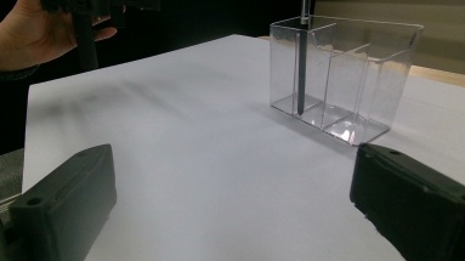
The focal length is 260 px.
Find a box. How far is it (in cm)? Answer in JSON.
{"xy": [345, 78], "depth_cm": 23.2}
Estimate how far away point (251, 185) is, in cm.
22.5
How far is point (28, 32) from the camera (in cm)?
35.1
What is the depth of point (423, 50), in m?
1.217
